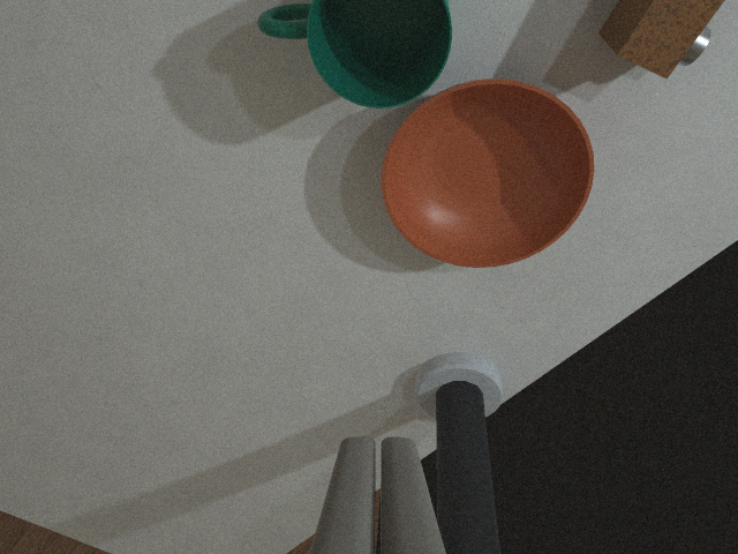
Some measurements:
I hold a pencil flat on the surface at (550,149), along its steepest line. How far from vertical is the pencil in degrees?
53 deg.
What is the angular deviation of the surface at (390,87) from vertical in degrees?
0 deg.
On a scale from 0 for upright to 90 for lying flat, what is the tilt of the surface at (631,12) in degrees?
0 deg.
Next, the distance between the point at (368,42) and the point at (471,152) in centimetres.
11 cm.
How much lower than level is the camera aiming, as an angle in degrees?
52 deg.
